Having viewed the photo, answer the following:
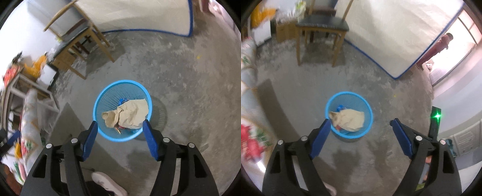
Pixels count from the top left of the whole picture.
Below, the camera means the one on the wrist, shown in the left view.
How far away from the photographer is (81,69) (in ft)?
3.367

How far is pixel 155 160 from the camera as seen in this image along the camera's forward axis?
392 mm

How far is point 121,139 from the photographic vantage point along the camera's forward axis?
0.304 meters

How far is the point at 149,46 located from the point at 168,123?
0.640 meters

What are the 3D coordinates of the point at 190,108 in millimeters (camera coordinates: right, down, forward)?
(390, 49, 401)

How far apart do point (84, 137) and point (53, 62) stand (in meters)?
1.428

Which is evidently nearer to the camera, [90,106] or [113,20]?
[90,106]

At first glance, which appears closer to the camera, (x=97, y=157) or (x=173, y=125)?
(x=173, y=125)

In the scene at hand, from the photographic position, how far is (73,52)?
1.217 m

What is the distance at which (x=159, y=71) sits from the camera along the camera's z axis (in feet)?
1.854

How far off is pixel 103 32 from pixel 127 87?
130.4 centimetres

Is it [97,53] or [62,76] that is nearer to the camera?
[97,53]

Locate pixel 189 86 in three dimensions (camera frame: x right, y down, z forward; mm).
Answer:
(426, -81, 438)

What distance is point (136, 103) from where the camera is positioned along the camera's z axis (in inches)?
16.40

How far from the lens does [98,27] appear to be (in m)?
1.125

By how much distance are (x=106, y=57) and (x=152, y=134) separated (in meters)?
0.940

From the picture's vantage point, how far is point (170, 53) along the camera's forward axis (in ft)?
1.863
